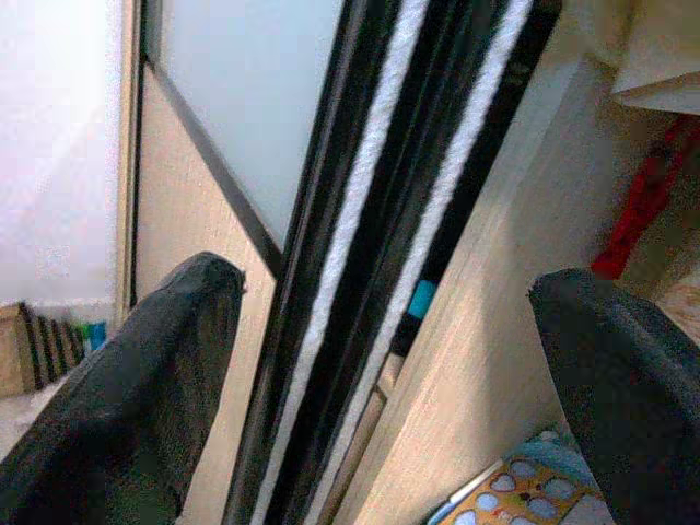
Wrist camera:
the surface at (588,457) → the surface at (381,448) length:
16.0 in.
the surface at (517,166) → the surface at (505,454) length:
19.0 in.
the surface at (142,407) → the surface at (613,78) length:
13.0 in.
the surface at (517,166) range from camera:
12.2 in.
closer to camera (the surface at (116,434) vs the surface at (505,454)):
The surface at (116,434).
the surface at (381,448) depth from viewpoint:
17.9 in.
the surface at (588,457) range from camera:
3.2 in.
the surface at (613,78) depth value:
11.2 in.
